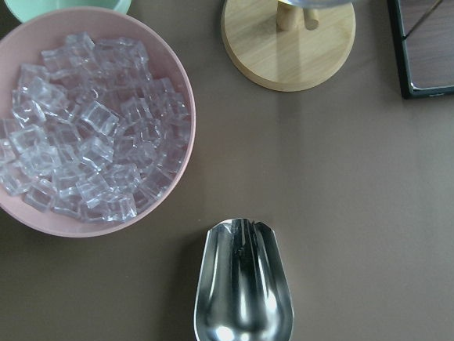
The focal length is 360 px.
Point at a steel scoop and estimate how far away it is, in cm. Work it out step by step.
Location: (244, 313)
Edge pixels: (196, 296), (290, 296)
Span in pixels = 290 − 196 = 94 px
Actual span ≈ 9.5 cm
Depth = focal length × actual span ÷ span in pixels = 360 × 9.5 ÷ 94 = 36.4 cm
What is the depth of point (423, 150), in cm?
40.9
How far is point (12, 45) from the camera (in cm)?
33.5
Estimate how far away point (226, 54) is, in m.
0.417
